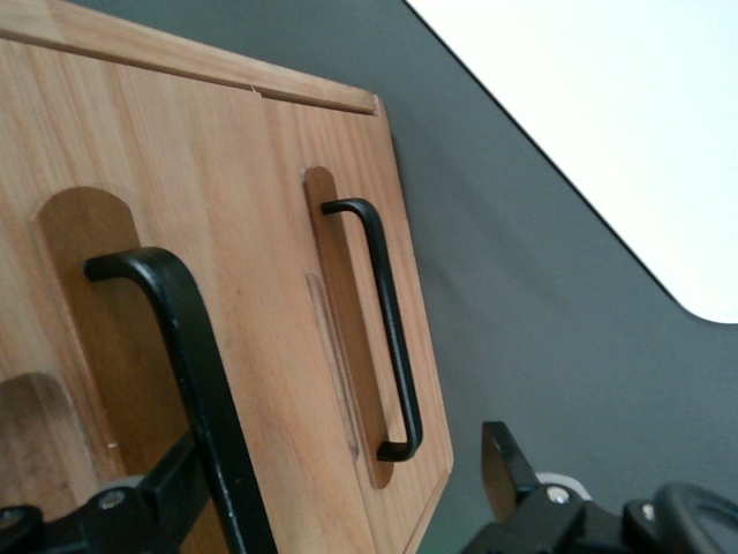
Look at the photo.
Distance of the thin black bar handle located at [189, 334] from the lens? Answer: Roughly 12.7 cm.
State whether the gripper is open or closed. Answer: The gripper is open.
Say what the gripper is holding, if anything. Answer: Nothing
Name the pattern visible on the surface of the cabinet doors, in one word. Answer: Woodgrain
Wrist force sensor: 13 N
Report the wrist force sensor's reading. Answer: The wrist force sensor reads 13 N.
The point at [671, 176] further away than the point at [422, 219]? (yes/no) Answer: No.
